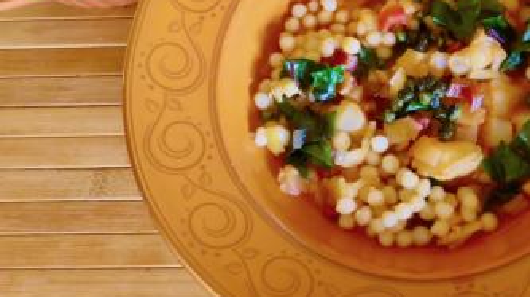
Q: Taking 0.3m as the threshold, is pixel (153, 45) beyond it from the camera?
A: yes
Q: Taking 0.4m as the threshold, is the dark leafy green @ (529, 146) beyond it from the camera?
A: yes
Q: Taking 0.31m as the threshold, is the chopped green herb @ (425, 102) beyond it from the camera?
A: yes
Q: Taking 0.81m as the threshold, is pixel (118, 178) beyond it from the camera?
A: no
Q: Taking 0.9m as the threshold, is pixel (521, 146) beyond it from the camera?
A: no
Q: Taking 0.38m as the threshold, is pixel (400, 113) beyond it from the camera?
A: yes
